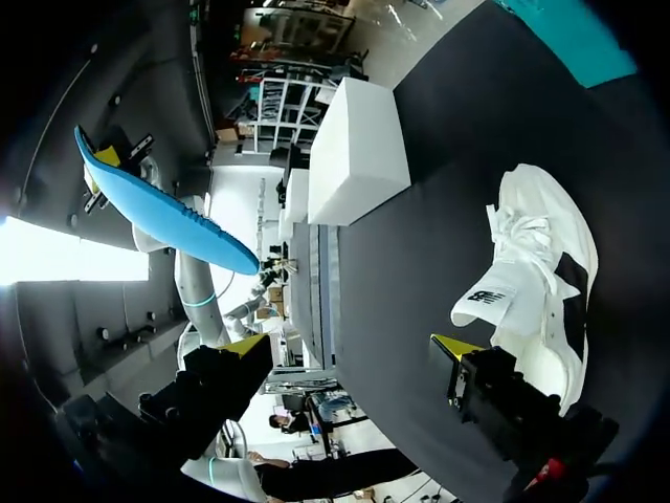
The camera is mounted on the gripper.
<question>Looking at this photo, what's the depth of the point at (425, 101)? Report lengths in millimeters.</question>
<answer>Approximately 360 mm.</answer>
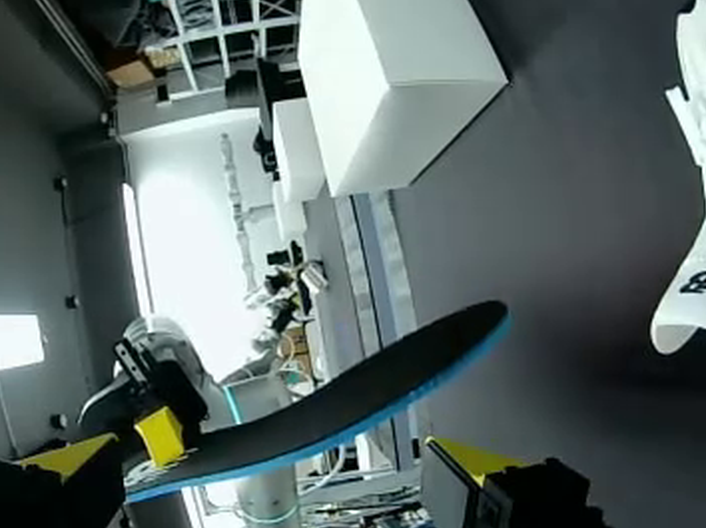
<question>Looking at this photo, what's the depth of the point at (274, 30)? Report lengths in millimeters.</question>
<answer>Approximately 4149 mm.</answer>
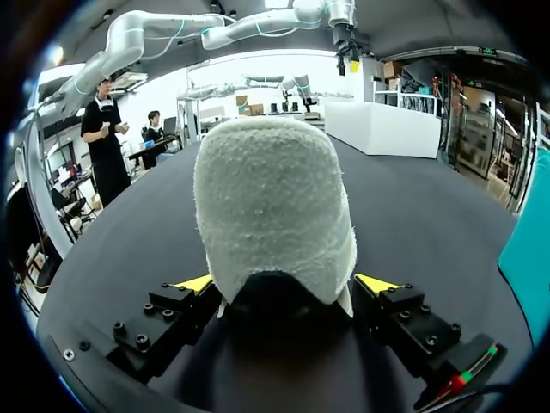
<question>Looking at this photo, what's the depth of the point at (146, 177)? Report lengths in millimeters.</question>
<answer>Approximately 409 mm.</answer>
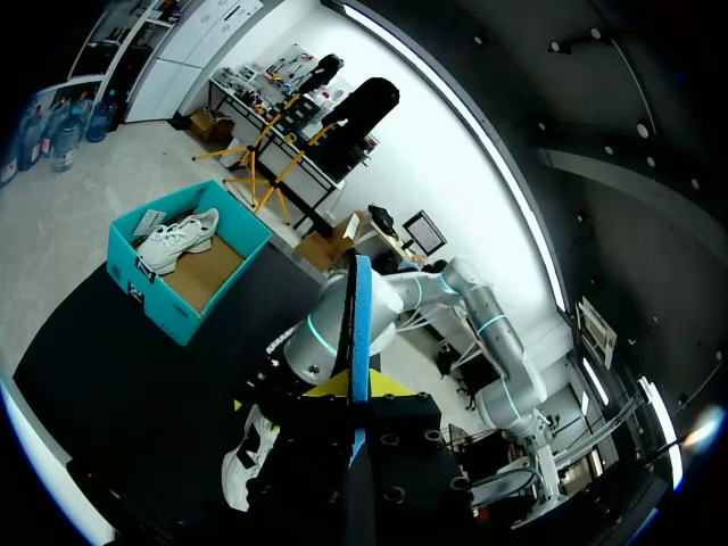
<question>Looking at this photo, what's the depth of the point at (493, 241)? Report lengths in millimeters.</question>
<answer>Approximately 3195 mm.</answer>
